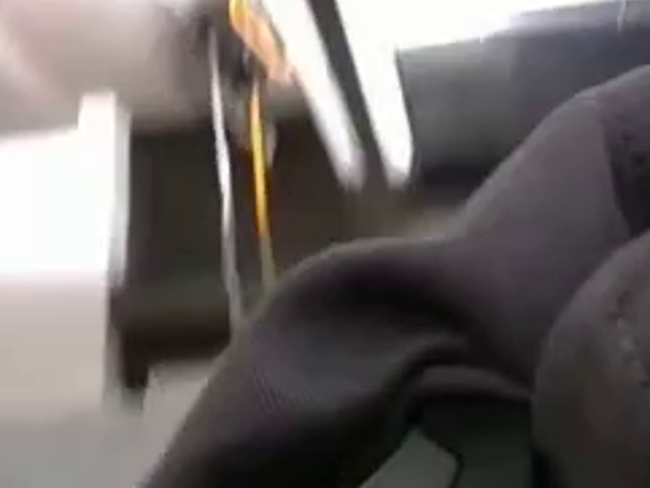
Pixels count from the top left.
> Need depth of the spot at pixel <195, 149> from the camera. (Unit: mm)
3130 mm
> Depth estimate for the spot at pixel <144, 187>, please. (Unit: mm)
3149 mm
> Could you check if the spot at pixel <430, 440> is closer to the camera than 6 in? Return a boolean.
True
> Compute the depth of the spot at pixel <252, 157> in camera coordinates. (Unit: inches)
119.7 in
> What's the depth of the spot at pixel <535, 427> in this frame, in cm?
7.4 cm
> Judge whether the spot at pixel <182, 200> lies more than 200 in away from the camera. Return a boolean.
False
